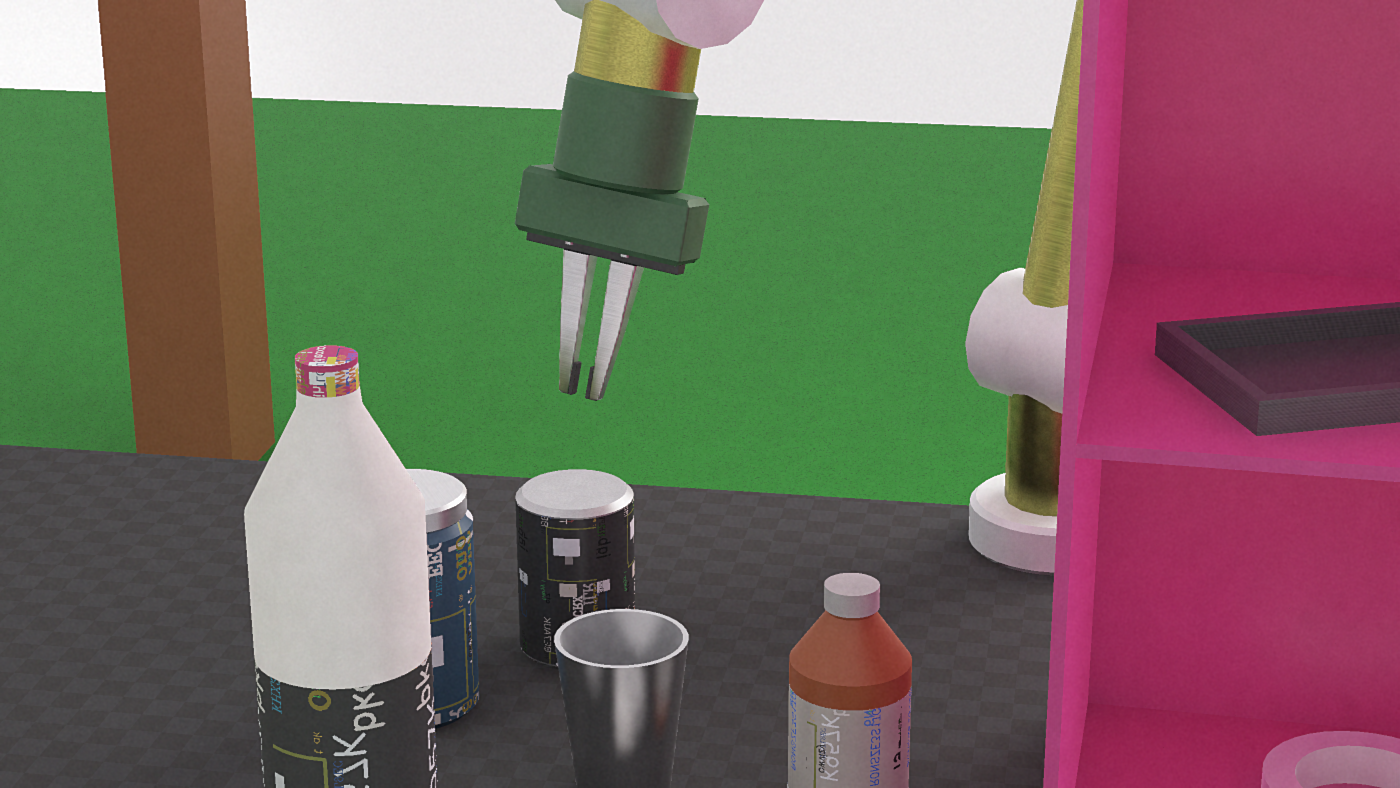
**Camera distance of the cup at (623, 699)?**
approx. 4.5 ft

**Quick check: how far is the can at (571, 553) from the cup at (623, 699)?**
approx. 0.6 ft

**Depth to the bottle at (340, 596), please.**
approx. 3.9 ft

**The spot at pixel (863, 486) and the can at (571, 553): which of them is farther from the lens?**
the spot at pixel (863, 486)

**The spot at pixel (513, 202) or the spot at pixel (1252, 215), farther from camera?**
the spot at pixel (513, 202)

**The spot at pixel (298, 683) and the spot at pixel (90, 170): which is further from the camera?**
the spot at pixel (90, 170)

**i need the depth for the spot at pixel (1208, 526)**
approx. 4.8 ft

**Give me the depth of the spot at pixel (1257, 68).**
approx. 4.5 ft

